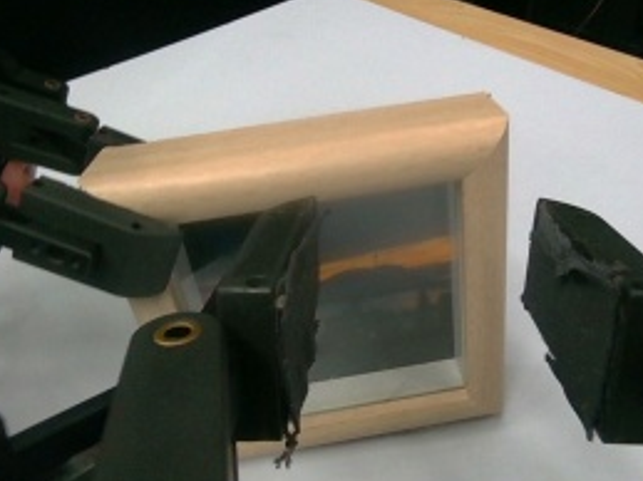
<question>How far is the surface at (x=592, y=405) from me, looking through this camera? Use a full sentence.</question>
<answer>From the viewpoint of this photo, the surface at (x=592, y=405) is 0.077 m away.</answer>
<question>The surface at (x=98, y=102) further away than the surface at (x=423, y=464)?</question>
<answer>yes</answer>
<question>Which sits closer to the camera, the surface at (x=328, y=459) or the surface at (x=480, y=197), in this frame? Use a full sentence.</question>
<answer>For the surface at (x=328, y=459) versus the surface at (x=480, y=197), closer to the camera is the surface at (x=480, y=197).</answer>
<question>0.58 m — is the surface at (x=616, y=8) closer than that to the camera?</question>
<answer>no</answer>
